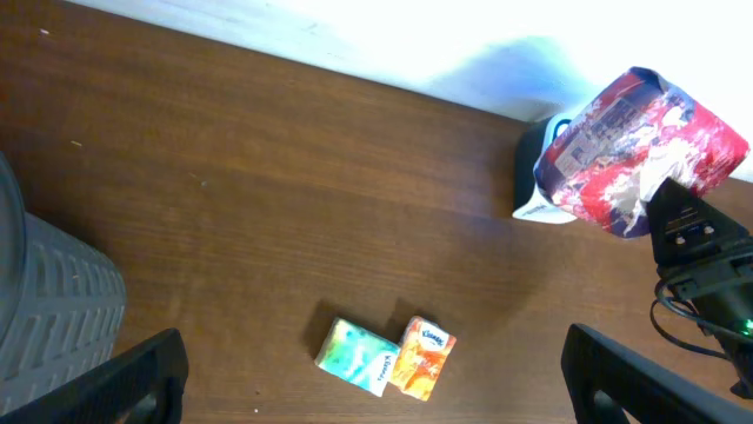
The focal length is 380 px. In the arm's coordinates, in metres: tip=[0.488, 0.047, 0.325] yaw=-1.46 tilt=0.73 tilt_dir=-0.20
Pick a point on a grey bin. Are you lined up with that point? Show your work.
Grey bin: pixel (61, 280)
Where the gripper would land if lowered vertically: (292, 311)
Gap right in the image ≈ -0.145 m
Gap up in the image ≈ 0.020 m
Image right, in the arm's axes = (cos(yaw), sin(yaw)) = (cos(-1.46), sin(-1.46)) = (0.111, -0.994)
Image up, in the arm's axes = (-sin(yaw), cos(yaw)) = (0.994, 0.111)
Move = gap right · image right + gap up · image up = -0.145 · (0.111, -0.994) + 0.020 · (0.994, 0.111) = (0.004, 0.146) m
Goal = tip + move = (0.488, 0.047) + (0.004, 0.146) = (0.492, 0.193) m
Distance to move = √(0.004² + 0.146²) = 0.146 m
Lined up (within 0.02 m)? 0.146 ≥ 0.02, so no
